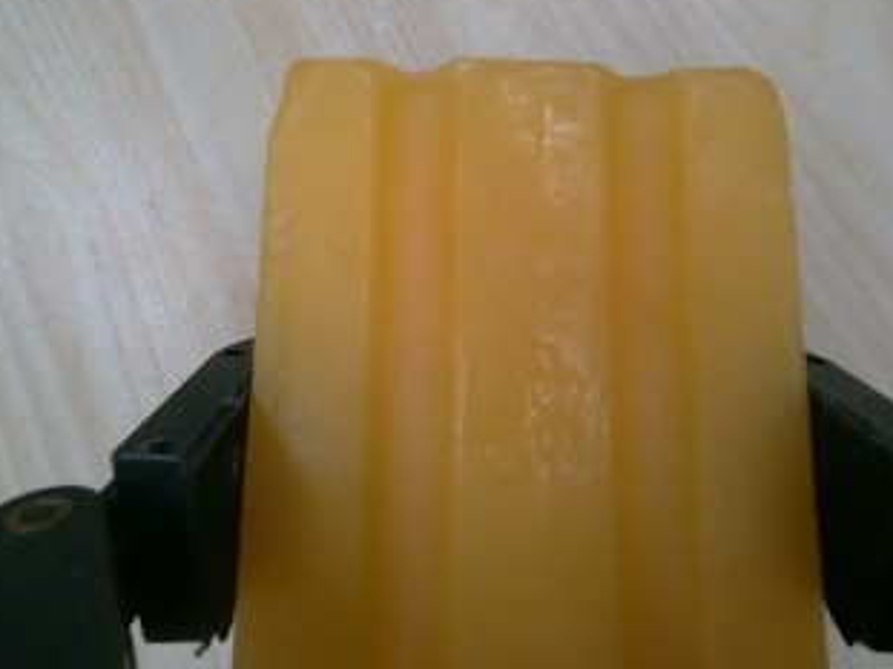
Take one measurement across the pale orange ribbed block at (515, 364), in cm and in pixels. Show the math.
Real span ≈ 6.7 cm
Endpoints: (256, 364), (802, 364)
Apparent span = 802 - 256 = 546 px
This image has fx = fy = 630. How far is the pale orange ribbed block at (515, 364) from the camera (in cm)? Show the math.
Depth = focal length · real span / apparent span = 630 · 6.7 / 546 = 7.7 cm
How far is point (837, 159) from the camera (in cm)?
12.9
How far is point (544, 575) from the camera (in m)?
0.07
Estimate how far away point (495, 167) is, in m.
0.08
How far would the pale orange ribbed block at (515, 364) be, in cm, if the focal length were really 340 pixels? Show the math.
Depth = focal length · real span / apparent span = 340 · 6.7 / 546 = 4.2 cm
